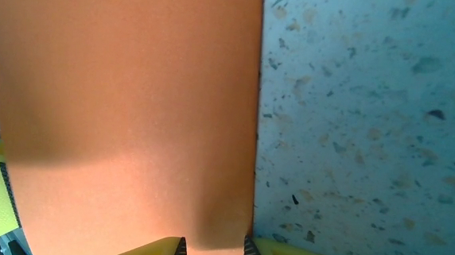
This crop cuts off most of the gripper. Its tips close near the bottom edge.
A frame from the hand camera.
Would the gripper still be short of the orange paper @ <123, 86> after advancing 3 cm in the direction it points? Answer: nope
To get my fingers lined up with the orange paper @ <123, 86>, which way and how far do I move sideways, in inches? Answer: The side offset from the fingertips to the orange paper @ <123, 86> works out to 1.1 in to the left.
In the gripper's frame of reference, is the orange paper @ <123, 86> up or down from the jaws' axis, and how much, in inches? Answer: The TCP, moving up or down in the tool frame to center on the orange paper @ <123, 86>, needs to go 1.8 in up.
